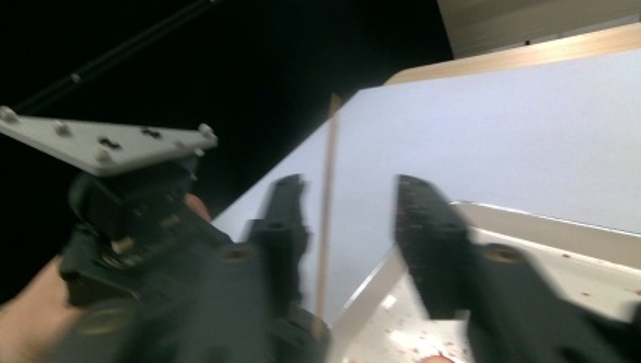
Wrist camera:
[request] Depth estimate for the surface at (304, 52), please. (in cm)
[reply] 120.1 cm
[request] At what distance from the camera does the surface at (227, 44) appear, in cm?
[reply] 110.2 cm
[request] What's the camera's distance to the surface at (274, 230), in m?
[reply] 0.084 m
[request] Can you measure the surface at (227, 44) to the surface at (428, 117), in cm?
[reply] 91.9 cm
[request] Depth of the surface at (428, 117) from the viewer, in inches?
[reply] 15.4 in
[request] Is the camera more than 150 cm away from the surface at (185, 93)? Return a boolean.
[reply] false
